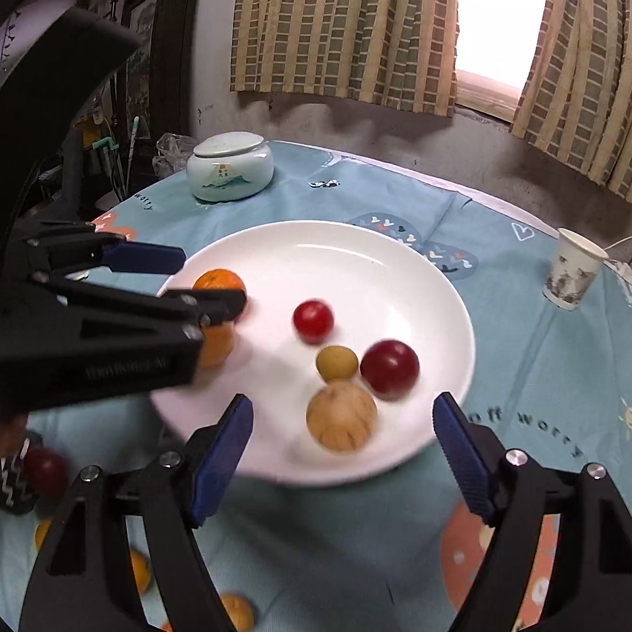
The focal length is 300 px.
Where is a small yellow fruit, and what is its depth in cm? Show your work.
Position in the image: (336, 362)
Edge pixels: (316, 367), (357, 359)
Size in the image = √((357 − 316)² + (367 − 359)²) = 42 px
Physical size ≈ 2.7 cm
Distance = focal length × physical size ÷ size in the image = 300 × 2.7 ÷ 42 = 19.3 cm
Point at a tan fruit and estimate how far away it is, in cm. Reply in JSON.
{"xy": [342, 416], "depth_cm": 16.0}
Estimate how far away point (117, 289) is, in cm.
8.1
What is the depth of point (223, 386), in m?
0.20
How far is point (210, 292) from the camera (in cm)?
13.4
